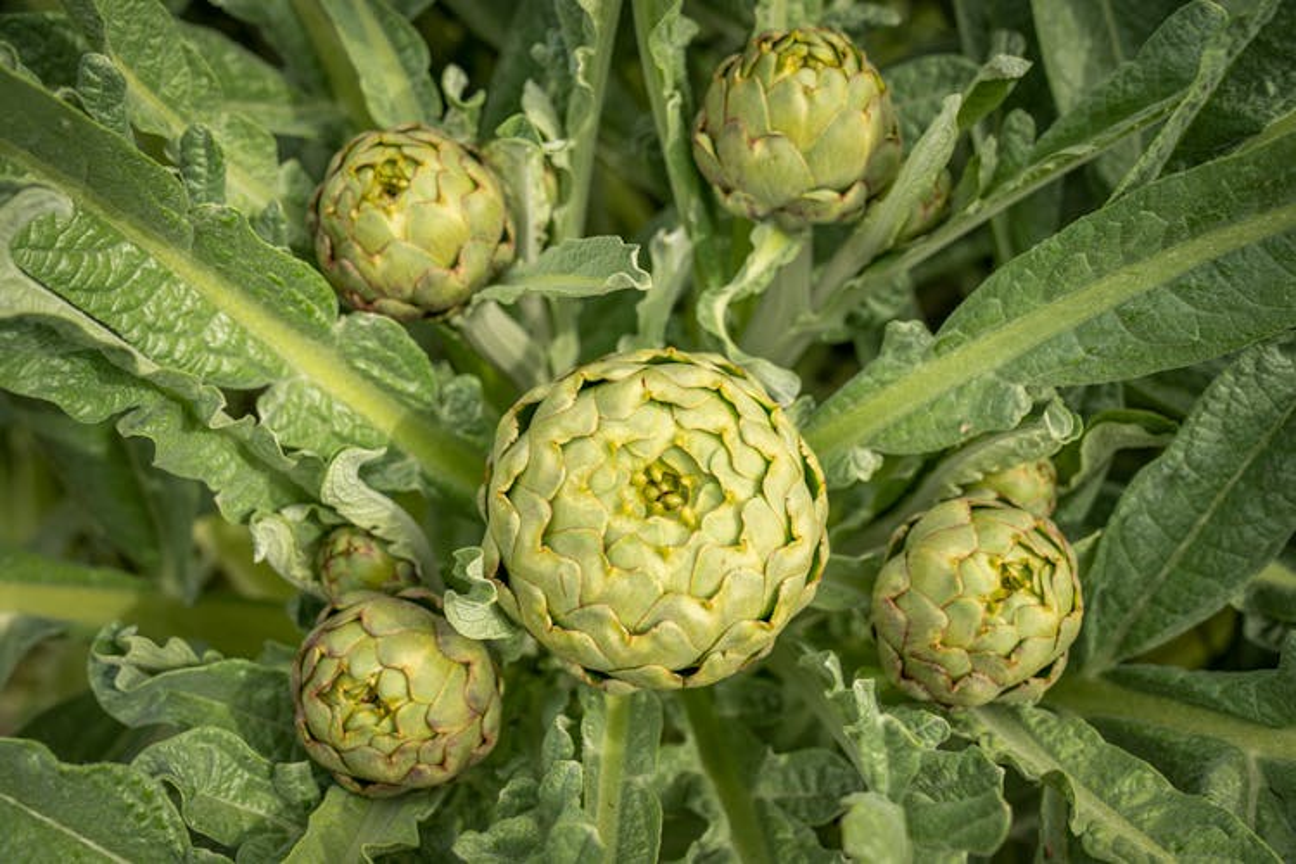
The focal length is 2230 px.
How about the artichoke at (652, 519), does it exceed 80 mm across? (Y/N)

Y

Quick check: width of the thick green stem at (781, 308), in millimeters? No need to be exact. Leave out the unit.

18

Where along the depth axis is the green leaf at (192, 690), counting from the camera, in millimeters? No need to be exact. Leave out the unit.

767

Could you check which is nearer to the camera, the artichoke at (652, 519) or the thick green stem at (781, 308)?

artichoke

